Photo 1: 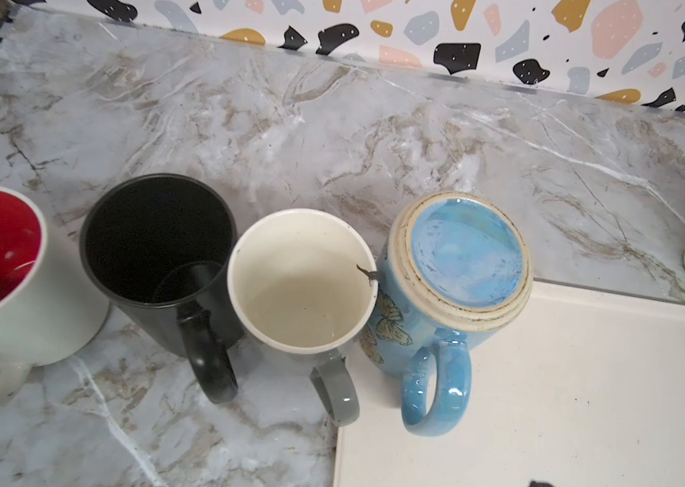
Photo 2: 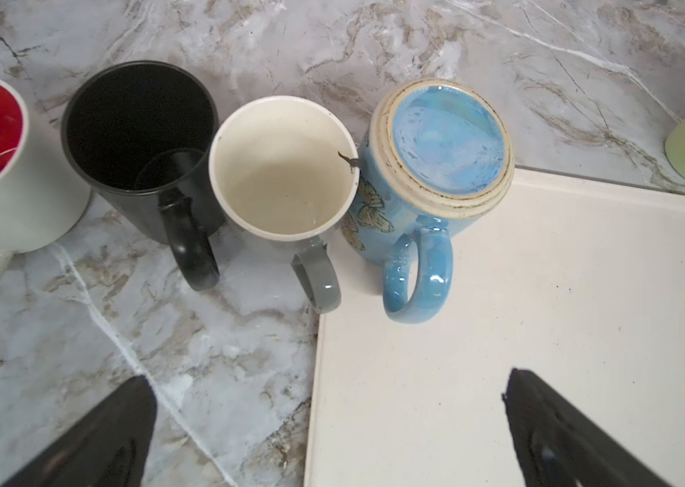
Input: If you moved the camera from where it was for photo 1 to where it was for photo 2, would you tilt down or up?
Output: down
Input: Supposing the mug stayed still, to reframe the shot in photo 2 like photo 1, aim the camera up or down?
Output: up
